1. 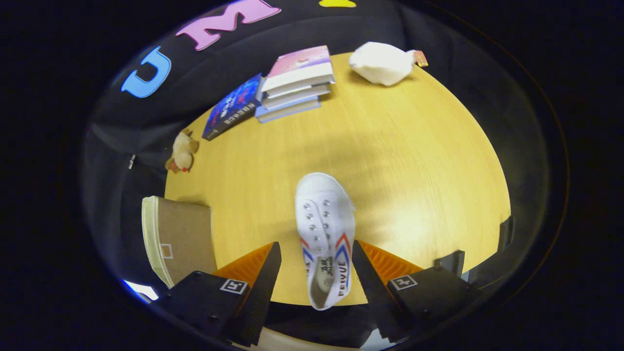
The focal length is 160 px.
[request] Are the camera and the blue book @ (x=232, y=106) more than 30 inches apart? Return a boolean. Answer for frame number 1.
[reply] False
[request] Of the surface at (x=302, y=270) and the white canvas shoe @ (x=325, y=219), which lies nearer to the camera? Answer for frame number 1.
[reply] The white canvas shoe @ (x=325, y=219) is closer to the camera.
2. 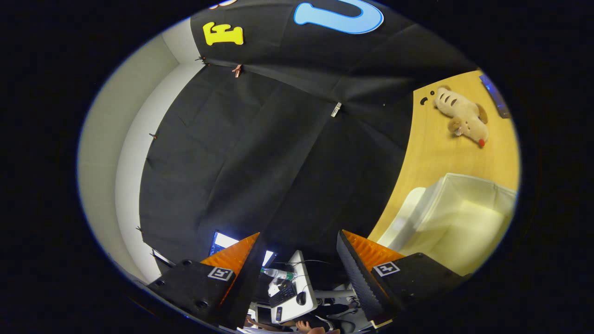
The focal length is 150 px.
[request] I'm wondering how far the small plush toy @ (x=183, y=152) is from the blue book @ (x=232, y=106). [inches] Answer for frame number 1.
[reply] Roughly 11.5 inches.
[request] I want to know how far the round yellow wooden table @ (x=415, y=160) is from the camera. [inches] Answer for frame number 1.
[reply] Around 8.6 inches.
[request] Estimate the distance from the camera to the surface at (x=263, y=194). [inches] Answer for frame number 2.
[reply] It's 32.7 inches away.
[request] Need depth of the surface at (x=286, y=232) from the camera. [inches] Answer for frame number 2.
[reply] Roughly 33.4 inches.
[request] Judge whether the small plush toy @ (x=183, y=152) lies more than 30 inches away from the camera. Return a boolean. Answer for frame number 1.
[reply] False
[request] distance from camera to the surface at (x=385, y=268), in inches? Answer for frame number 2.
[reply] That's 2.4 inches.
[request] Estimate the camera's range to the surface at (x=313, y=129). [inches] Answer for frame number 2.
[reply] It's 34.4 inches away.
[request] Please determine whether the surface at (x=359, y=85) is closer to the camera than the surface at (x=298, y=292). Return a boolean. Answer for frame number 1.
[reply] False
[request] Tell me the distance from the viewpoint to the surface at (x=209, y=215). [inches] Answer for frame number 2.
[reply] It's 31.0 inches away.
